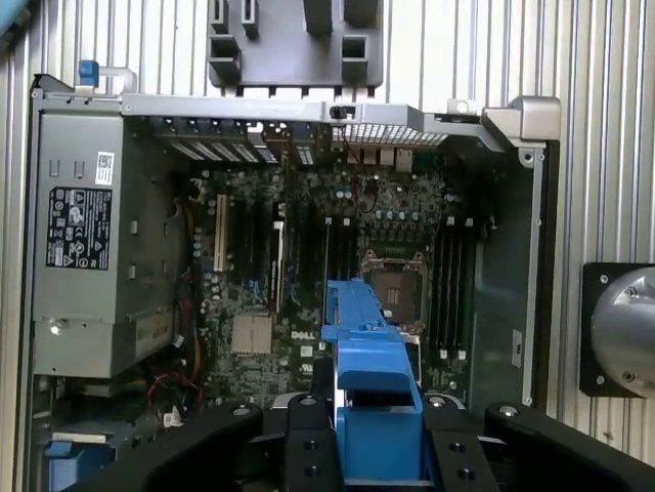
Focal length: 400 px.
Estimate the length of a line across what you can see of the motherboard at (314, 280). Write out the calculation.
Actual size ≈ 30.6 cm
Endpoints: (201, 283), (470, 276)
Size in pixels = sqrt((470 - 201)^2 + (283 - 276)^2) = 269 px
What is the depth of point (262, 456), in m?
0.096
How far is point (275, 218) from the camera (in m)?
0.456
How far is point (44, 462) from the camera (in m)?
0.331
